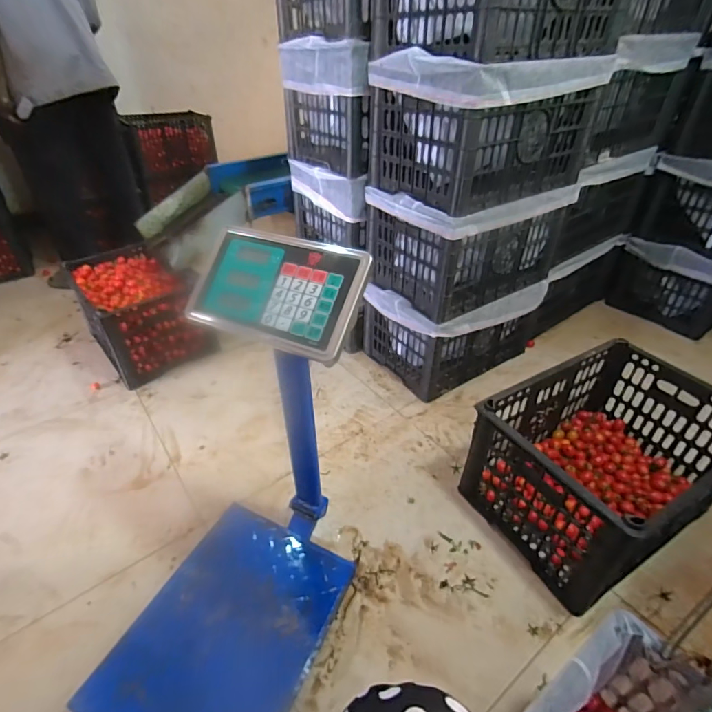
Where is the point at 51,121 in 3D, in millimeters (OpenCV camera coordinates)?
(-1255, -969, 1661)

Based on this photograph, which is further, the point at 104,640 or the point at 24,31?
the point at 24,31

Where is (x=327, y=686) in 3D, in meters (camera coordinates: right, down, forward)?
(-0.049, 0.562, 0.713)

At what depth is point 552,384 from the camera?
0.986 meters

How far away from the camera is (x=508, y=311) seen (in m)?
1.242

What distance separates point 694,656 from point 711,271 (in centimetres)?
137.7

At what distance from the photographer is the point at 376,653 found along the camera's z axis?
75.9cm

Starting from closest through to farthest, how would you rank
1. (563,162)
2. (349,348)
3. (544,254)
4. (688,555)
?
(688,555) → (563,162) → (544,254) → (349,348)

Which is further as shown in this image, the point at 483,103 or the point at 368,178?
the point at 368,178

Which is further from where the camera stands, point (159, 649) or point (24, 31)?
point (24, 31)

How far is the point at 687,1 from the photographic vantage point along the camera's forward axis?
1.106 m

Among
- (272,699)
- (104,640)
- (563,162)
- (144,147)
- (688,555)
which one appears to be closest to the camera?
(272,699)

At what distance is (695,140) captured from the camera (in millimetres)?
1339

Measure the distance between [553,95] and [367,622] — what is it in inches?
44.65

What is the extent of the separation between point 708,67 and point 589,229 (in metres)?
0.502

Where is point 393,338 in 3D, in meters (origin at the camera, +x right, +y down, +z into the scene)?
(0.114, -0.055, 1.316)

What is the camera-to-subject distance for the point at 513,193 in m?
1.023

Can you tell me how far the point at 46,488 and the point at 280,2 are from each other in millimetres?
1400

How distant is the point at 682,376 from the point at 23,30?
2176 millimetres

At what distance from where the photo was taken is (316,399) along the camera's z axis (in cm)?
128.2

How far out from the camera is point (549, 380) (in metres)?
0.971

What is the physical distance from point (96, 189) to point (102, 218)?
126 millimetres

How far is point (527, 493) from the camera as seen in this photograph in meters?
0.874
